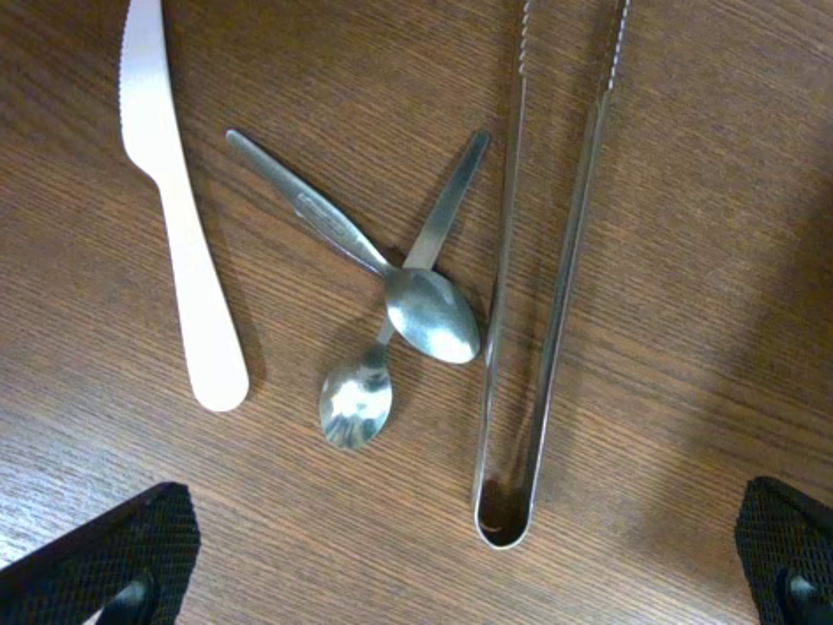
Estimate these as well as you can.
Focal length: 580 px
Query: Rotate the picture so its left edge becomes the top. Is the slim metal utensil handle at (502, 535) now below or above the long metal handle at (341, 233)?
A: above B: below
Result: B
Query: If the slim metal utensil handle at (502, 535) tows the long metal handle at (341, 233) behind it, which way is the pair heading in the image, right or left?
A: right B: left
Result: A
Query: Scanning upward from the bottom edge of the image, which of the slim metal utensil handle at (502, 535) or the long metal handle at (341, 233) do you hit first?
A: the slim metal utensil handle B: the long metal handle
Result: A
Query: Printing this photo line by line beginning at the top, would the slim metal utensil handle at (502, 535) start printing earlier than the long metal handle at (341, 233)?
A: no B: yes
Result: A
